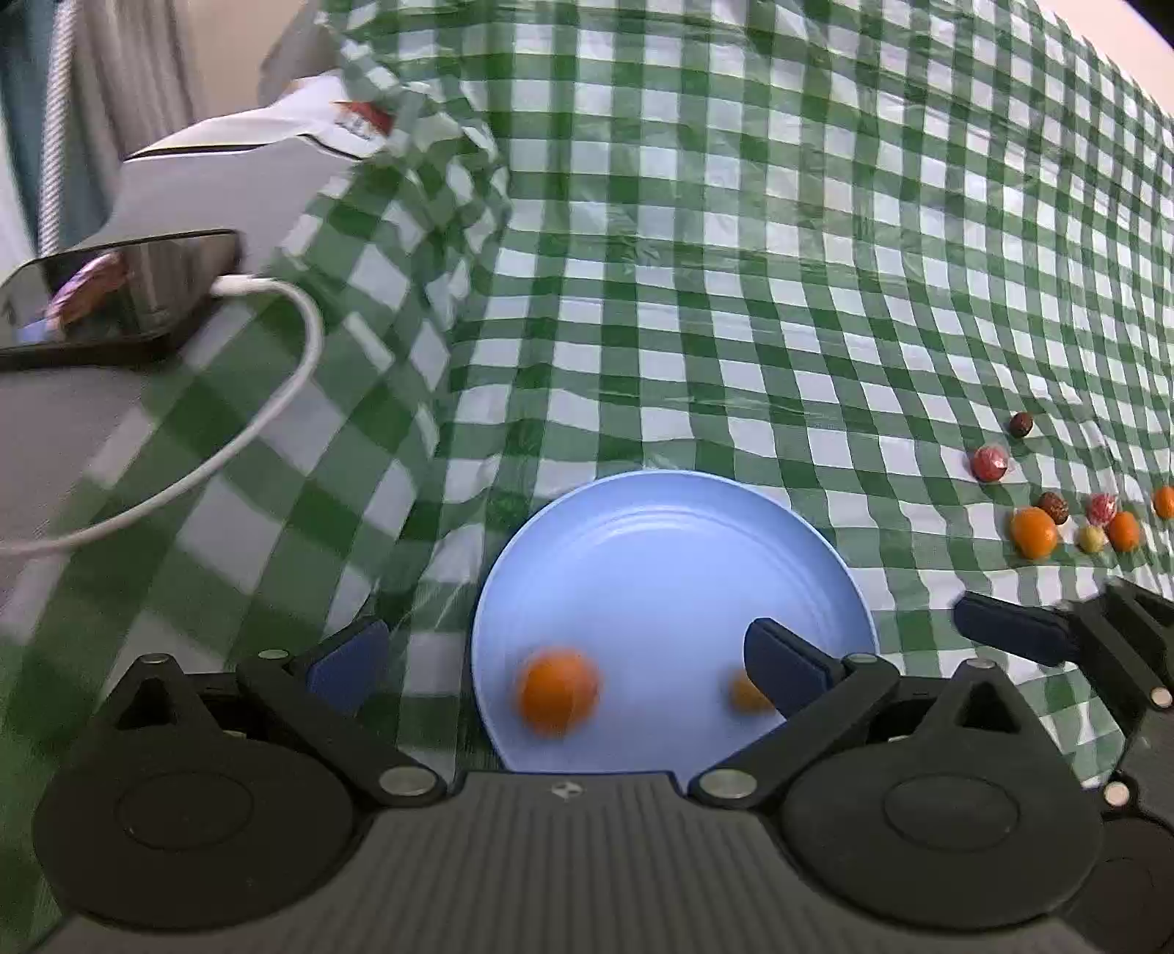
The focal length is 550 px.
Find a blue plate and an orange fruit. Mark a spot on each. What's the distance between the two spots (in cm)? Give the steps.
Blue plate: pixel (661, 529), depth ≈ 29.1 cm
Orange fruit: pixel (556, 690), depth ≈ 21.0 cm
Offset across the image ≈ 8.1 cm
Depth offset = 29.1 − 21.0 = 8.1 cm
Total distance = √(offset across the image² + depth offset²) = √(8.1² + 8.1²) = 11.5 cm
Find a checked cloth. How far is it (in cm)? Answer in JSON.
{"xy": [734, 294], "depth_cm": 44.5}
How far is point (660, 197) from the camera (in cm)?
44.2
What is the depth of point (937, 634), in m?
0.27
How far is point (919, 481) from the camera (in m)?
0.34
